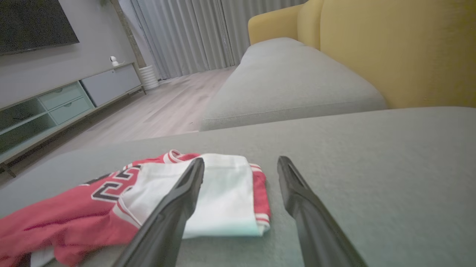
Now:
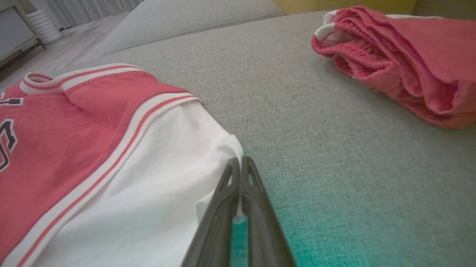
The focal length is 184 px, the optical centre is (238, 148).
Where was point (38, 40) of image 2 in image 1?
[142, 87]
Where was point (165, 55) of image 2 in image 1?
[295, 155]
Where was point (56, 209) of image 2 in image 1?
out of view
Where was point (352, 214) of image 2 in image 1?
out of view
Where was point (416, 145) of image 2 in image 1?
out of view
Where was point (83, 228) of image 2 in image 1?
out of view
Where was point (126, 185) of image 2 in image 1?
out of view
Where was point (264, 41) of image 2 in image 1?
[410, 158]
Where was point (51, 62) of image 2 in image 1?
[148, 105]
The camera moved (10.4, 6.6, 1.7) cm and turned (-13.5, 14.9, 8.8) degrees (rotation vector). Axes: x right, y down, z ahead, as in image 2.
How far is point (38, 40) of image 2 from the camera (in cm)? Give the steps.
Same point in image 1: (142, 87)
Lens distortion: too large to triangulate
Depth by eye: about 204.3 cm
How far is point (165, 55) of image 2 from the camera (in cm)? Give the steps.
Same point in image 1: (295, 155)
Lens distortion: small
Without the rotation = (295, 155) rotated by (13.5, -14.9, -8.8) degrees = (243, 107)
Disparity in x = 243 - 165 = 78 px
Pixels from centre = 243 - 238 = 5 px
Depth = (focal length * move right - pixels from centre * move ahead) / disparity = (184 * 10.4 - 5 * 1.7) / 78 = (1913.6 - 8.5) / 78 = 1905.1 / 78 = 24.4 cm
